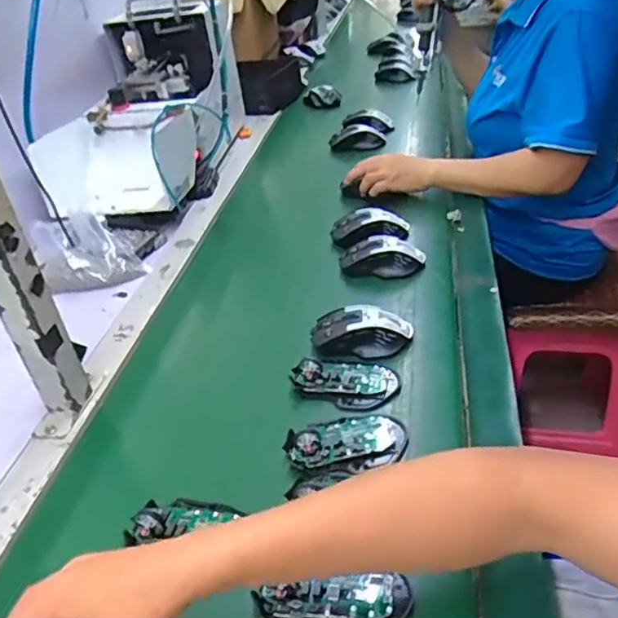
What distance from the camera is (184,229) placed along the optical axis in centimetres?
102.0

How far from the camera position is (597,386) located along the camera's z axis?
5.109ft

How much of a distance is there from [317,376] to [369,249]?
0.797 feet

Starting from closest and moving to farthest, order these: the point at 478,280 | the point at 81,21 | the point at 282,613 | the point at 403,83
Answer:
1. the point at 282,613
2. the point at 478,280
3. the point at 81,21
4. the point at 403,83

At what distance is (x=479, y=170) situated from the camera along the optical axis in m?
0.940

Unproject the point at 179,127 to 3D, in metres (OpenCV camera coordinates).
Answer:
(-0.223, -0.313, 1.053)

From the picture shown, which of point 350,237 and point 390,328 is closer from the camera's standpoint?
point 390,328

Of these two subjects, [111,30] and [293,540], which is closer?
[293,540]

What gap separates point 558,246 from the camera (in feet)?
3.453

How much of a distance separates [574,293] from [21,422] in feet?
3.115

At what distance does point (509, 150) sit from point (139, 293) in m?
0.606

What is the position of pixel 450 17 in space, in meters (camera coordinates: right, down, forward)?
(0.279, -0.573, 1.188)

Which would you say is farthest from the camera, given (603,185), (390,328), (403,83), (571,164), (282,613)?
(403,83)

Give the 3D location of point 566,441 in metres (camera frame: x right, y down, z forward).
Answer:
(0.533, 0.275, 1.234)

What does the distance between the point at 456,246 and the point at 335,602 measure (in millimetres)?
538

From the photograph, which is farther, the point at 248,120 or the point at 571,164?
the point at 248,120

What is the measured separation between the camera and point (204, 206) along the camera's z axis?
1.093 meters

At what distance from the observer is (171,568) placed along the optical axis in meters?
0.364

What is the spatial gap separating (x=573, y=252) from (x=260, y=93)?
83.4cm

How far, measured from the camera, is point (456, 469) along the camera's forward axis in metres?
0.381

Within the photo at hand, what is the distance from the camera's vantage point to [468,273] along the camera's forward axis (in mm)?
810

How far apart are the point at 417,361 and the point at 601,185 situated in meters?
0.549

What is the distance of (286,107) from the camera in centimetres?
153.2
